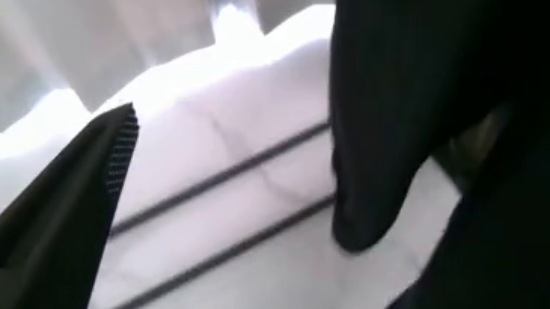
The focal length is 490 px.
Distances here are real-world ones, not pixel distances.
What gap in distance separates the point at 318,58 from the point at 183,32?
297 millimetres

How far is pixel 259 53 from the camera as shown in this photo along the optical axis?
105.4 cm

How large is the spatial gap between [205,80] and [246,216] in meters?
0.31

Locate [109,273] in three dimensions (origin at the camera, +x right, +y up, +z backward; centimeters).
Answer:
(-28.8, -20.6, -86.3)

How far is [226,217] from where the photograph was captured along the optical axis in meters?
0.89

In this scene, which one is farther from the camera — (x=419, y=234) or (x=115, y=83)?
(x=115, y=83)

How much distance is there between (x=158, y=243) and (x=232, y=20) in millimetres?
512

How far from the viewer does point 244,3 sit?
3.511 ft

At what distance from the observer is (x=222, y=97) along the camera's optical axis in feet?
3.31

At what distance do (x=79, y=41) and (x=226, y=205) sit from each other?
0.43 meters

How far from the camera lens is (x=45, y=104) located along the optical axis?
1.03 meters

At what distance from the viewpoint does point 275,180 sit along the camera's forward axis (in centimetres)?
92.0

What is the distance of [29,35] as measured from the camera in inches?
35.69

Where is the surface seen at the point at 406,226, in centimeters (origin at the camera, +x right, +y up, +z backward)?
(22.9, -12.6, -86.4)

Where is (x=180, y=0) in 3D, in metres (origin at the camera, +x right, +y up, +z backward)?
(-0.194, 0.314, -0.989)

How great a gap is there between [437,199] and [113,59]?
2.314 feet

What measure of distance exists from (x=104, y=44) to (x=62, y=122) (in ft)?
0.60

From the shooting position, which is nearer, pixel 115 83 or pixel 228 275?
pixel 228 275

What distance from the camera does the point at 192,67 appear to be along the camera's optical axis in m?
1.05

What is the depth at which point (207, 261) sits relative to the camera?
856 millimetres
